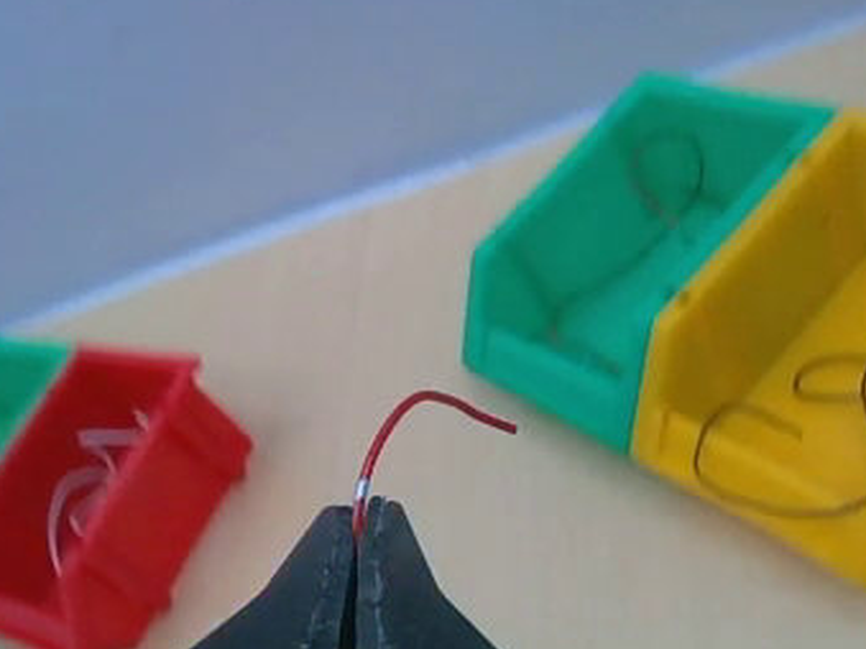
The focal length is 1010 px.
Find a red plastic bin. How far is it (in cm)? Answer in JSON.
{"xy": [134, 463], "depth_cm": 54.2}
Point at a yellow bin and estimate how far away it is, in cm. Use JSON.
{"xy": [839, 361], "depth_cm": 45.3}
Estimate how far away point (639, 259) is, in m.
0.56
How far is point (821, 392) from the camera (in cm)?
44.6
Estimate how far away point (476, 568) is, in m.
0.49
